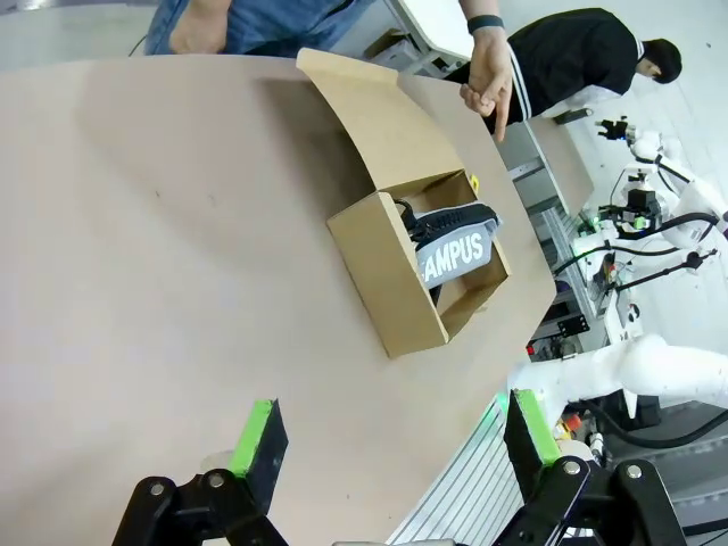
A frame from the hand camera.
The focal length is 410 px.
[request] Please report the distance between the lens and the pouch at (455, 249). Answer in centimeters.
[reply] Depth: 52.3 cm.
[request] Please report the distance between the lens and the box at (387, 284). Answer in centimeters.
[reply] Depth: 45.8 cm.
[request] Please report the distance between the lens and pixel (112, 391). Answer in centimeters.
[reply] Depth: 26.7 cm.
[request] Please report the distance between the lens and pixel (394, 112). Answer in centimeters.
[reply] Depth: 52.7 cm.
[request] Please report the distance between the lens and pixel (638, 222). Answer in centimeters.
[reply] Depth: 77.6 cm.
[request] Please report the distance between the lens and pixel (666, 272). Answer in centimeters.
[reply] Depth: 187.0 cm.
